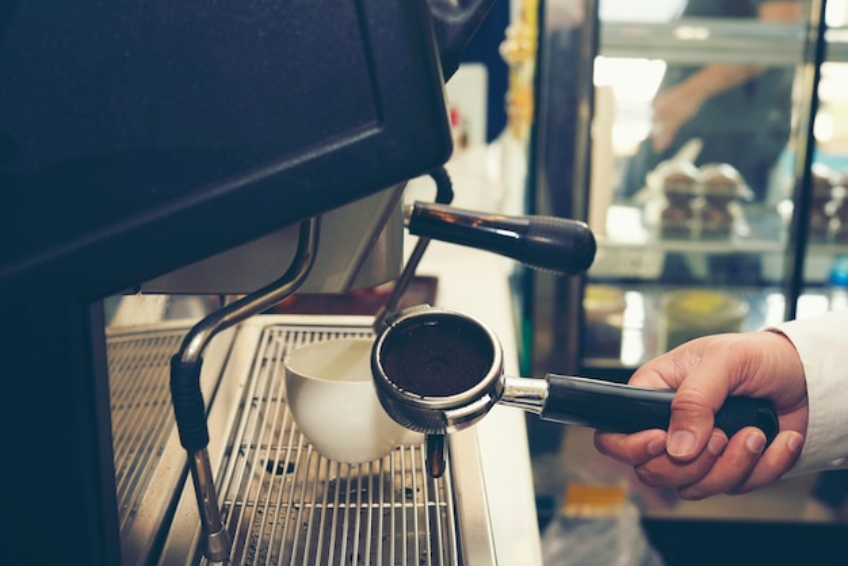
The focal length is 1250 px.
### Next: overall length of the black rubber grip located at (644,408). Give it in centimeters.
Around 12.7 centimeters long.

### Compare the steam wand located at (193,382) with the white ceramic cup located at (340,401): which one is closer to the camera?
The steam wand.

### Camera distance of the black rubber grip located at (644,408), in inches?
Looks like 27.4 inches.

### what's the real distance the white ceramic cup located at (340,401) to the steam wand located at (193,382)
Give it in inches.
They're about 5.7 inches apart.

